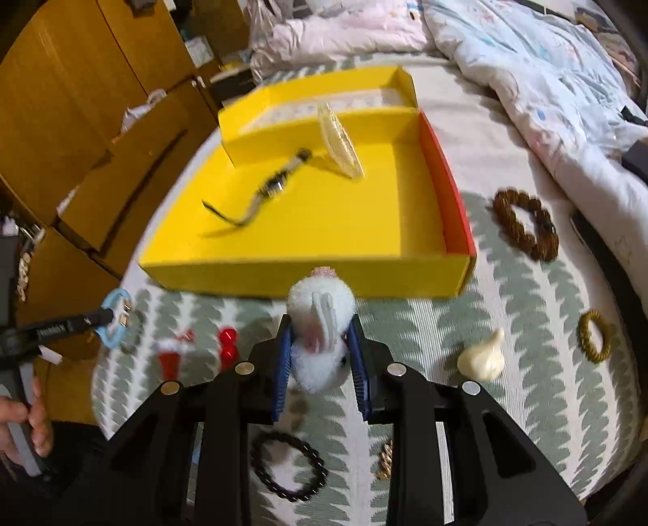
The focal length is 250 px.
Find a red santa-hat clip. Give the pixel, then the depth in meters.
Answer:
(174, 353), 0.215 meters

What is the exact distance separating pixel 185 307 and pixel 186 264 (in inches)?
3.27

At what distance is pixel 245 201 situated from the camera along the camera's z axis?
33.7cm

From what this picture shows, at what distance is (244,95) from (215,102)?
0.25 m

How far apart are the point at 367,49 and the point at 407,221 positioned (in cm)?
78.6

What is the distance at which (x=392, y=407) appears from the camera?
0.207 ft

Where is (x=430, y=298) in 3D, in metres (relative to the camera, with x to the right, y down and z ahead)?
(0.090, 0.032, 0.189)

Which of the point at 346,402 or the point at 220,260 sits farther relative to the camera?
the point at 220,260

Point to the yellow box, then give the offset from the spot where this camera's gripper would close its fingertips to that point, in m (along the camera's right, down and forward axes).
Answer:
(263, 277), offset (-0.048, -0.022, 0.074)

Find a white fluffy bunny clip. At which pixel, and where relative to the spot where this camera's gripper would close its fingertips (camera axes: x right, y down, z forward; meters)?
(320, 307), offset (-0.001, -0.018, -0.033)

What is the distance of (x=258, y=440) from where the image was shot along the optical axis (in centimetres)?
16.9

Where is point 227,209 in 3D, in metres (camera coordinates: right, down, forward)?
(-0.134, -0.073, 0.340)

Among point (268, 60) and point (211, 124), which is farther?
point (211, 124)

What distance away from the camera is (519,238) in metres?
0.19

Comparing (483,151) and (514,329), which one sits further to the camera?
(483,151)

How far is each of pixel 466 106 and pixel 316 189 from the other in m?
0.34

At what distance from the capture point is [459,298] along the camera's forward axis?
0.18 metres

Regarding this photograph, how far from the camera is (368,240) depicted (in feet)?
0.77

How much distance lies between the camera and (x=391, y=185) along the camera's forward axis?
0.894ft

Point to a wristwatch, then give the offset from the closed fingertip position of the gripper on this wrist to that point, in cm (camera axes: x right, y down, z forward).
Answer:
(267, 189), offset (-6.9, -12.9, 18.4)

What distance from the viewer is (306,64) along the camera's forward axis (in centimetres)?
69.2
